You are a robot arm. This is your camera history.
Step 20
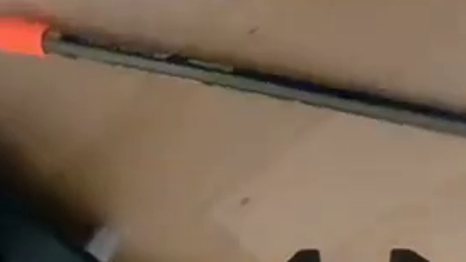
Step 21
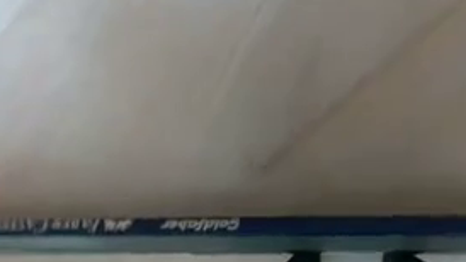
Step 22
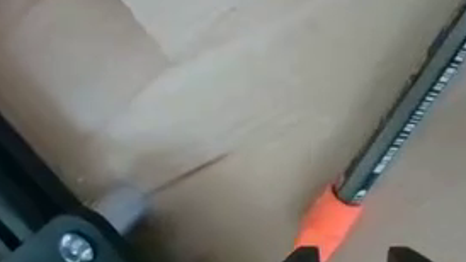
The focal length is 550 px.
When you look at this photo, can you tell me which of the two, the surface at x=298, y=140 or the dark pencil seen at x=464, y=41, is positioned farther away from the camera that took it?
surface at x=298, y=140

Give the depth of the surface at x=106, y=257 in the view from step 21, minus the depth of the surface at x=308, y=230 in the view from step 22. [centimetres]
-3

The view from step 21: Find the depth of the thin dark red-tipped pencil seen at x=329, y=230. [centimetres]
10

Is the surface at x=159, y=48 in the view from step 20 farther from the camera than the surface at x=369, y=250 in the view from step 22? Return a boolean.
True

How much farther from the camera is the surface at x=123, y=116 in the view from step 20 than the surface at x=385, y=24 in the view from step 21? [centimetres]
12

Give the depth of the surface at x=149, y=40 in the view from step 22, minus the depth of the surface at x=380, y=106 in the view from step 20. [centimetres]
-3

